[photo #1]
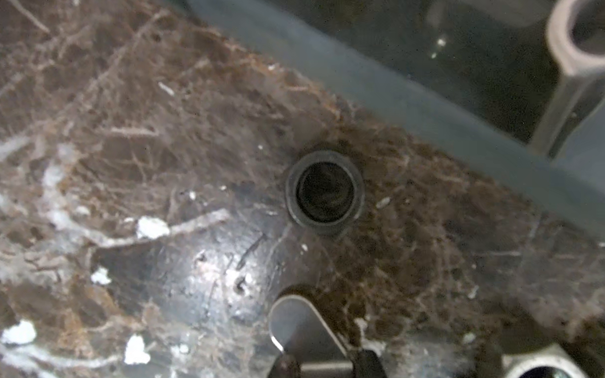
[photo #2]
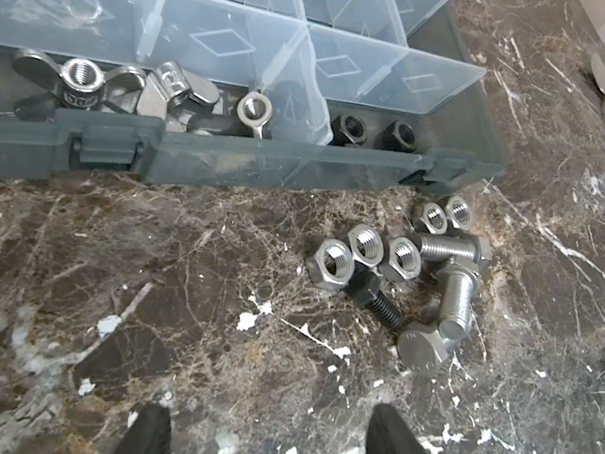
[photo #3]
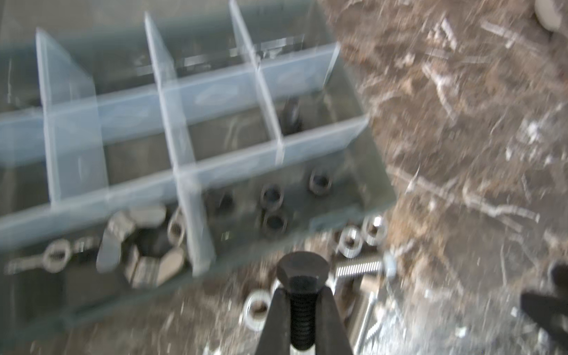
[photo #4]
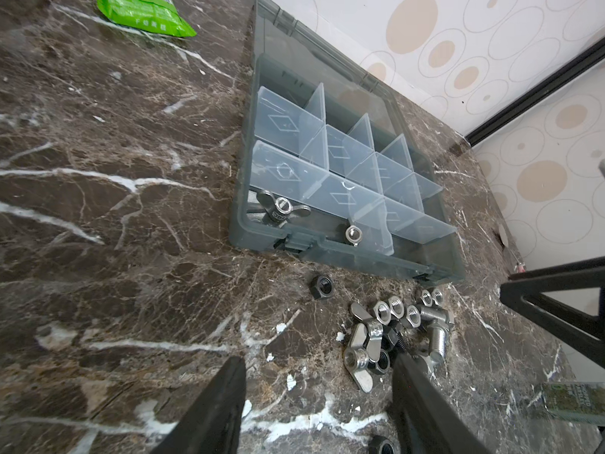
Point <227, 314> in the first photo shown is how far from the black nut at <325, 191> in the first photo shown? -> 1.9 inches
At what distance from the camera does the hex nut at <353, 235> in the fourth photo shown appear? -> 11.1 inches
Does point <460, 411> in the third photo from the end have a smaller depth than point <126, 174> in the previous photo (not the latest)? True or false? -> False
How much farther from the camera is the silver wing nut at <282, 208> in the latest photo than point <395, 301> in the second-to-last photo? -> 1.8 inches
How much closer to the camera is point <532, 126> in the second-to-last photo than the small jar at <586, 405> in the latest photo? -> 3.9 inches
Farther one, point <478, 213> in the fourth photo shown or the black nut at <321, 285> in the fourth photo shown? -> Point <478, 213> in the fourth photo shown
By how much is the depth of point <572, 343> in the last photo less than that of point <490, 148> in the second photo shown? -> 5.2 inches
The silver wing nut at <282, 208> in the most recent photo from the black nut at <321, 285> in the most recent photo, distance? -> 3.2 inches
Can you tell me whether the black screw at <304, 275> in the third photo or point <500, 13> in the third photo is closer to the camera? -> The black screw at <304, 275> in the third photo
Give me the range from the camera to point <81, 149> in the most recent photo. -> 7.7 inches
